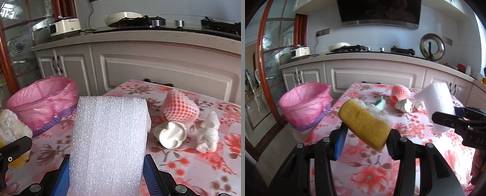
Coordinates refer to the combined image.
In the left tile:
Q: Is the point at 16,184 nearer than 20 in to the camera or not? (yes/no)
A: yes
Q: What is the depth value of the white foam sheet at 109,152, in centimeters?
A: about 10.2 cm
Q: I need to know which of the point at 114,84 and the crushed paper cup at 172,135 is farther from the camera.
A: the point at 114,84
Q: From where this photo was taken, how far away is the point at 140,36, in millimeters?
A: about 551 mm
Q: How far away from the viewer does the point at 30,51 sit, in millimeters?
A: about 1343 mm
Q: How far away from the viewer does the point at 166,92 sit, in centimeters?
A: about 52.1 cm
